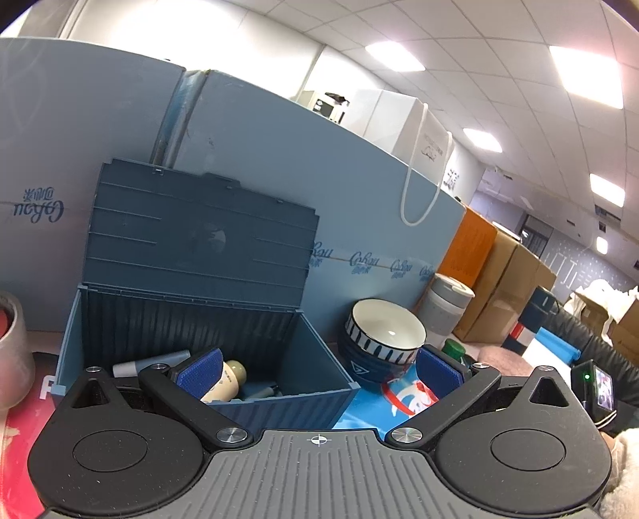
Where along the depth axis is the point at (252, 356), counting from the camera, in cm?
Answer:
28.5 cm from the camera.
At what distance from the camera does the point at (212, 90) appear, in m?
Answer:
0.185 m from the camera.
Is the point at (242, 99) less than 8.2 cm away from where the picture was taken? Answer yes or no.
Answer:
no
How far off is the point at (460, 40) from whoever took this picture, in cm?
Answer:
Approximately 179.1 cm.
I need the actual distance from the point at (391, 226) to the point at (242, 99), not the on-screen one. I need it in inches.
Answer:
It's about 9.7 in.
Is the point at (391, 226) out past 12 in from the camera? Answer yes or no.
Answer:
yes
